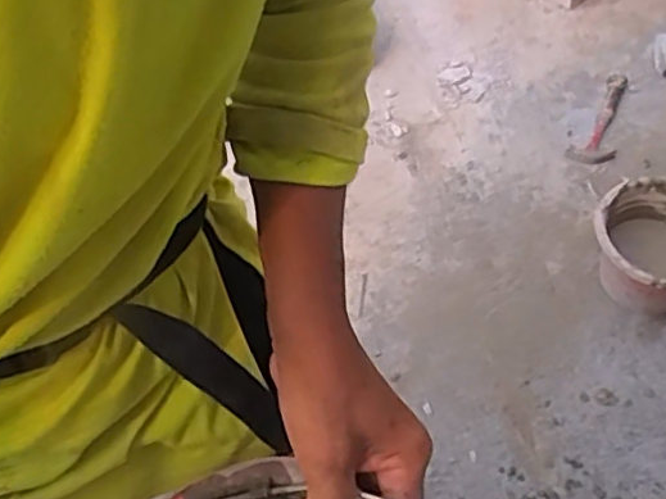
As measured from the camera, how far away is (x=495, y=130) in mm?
1759

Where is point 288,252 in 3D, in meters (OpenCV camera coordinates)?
(-0.024, 0.001, 0.394)

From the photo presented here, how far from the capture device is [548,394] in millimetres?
1346

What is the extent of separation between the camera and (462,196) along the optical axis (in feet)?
5.429

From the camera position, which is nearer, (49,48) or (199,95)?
(49,48)

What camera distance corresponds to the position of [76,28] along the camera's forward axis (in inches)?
8.11

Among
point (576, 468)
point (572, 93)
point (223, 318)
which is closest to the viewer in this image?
point (223, 318)

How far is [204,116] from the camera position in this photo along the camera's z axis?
284mm

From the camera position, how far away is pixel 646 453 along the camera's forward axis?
1.288 meters

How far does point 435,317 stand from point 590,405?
0.314 m

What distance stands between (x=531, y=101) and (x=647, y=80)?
304mm

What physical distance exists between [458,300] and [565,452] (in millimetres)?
335

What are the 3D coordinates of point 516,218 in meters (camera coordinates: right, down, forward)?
(0.392, -0.067, 1.606)

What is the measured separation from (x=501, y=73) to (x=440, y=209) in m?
0.484

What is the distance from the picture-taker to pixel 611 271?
149.0cm

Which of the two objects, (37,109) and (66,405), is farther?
(66,405)

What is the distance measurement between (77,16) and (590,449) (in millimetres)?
1266

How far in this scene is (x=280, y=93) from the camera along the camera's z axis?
1.267 ft

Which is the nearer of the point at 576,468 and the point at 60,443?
the point at 60,443

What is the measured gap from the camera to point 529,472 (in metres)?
1.270

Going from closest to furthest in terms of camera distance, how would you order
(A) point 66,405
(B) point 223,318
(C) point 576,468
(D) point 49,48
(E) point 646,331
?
(D) point 49,48 < (A) point 66,405 < (B) point 223,318 < (C) point 576,468 < (E) point 646,331

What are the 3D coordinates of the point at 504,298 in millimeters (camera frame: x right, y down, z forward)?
(333, 94, 1459)

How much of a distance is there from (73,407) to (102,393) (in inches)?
0.58
